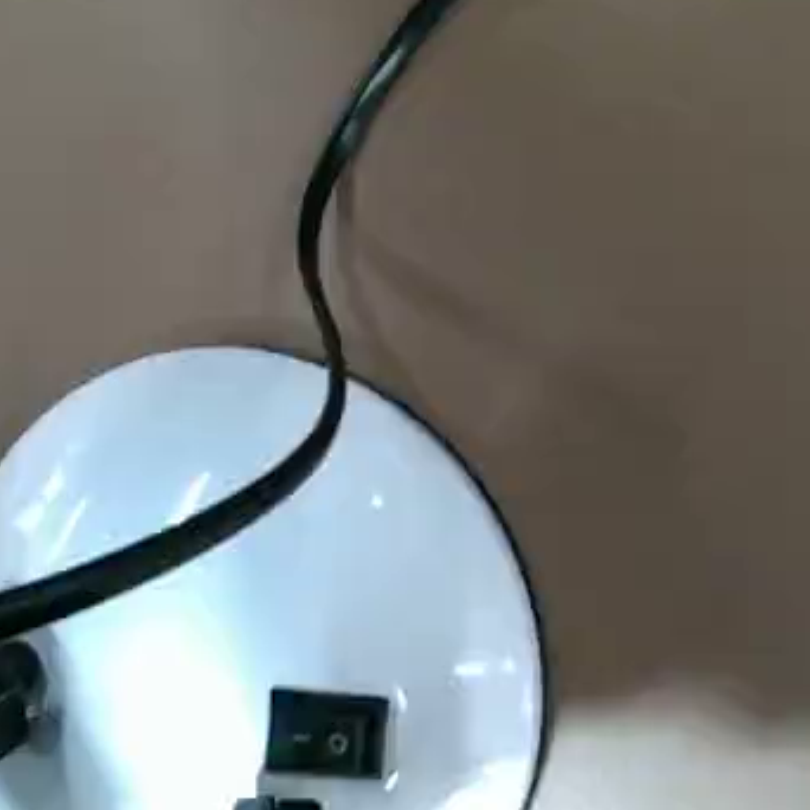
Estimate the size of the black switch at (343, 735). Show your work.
Physical size ≈ 2.4 cm
Edge pixels: (269, 729), (389, 739)
Size in pixels = √((389 − 269)² + (739 − 729)²) = 120 px
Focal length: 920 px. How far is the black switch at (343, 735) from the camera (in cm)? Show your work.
Distance from the camera = focal length × physical size / size in pixels = 920 × 2.4 / 120 = 18.4 cm
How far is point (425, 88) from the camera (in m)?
0.19
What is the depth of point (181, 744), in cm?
19.3
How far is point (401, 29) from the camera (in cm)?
18.8
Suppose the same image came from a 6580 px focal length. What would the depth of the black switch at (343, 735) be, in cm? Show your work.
Distance from the camera = focal length × physical size / size in pixels = 6580 × 2.4 / 120 = 131.6 cm
